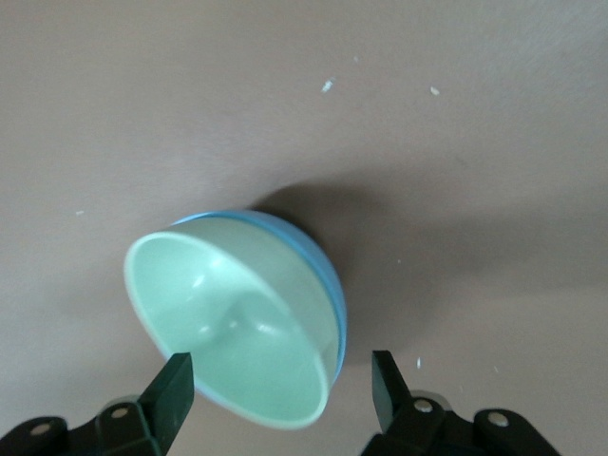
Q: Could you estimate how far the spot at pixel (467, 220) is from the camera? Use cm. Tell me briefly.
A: 20.4cm from the camera.
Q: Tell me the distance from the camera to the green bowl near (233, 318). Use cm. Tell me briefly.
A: That's 24.5cm.
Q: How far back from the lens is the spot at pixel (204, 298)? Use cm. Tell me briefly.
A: Looks like 24.0cm.
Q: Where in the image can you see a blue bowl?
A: (326, 275)
